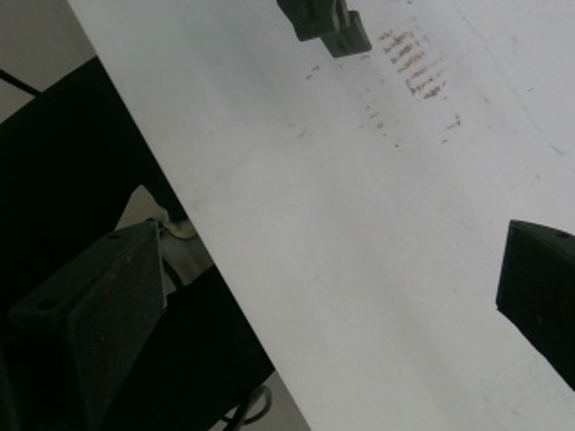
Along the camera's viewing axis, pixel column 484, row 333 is 12.8 in out.
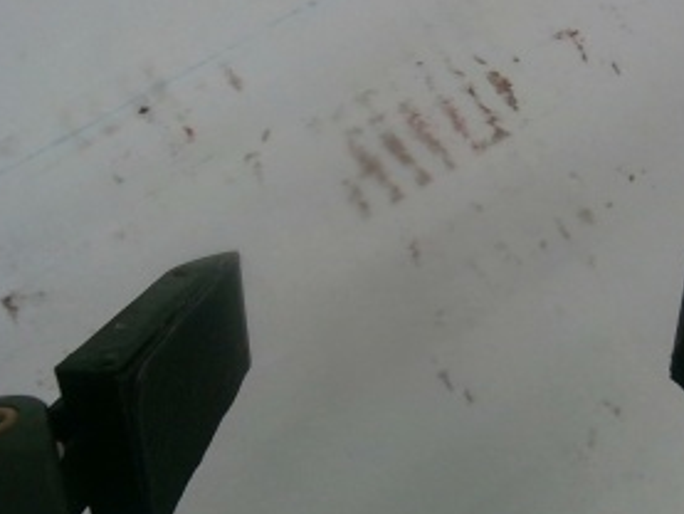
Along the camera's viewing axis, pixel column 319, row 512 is 7.0 in out.
